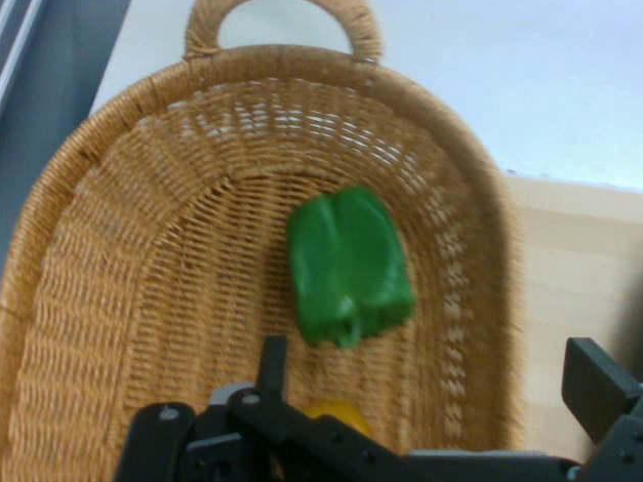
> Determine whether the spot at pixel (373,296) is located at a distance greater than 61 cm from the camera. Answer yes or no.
No.
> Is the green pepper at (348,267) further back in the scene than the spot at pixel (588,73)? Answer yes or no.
No.
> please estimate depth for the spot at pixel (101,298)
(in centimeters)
Around 37.1 cm.
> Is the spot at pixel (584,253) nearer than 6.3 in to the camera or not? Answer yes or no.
No.
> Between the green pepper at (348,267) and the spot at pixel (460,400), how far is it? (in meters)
Around 0.093 m.
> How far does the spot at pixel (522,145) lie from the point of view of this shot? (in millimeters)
Around 406 mm.
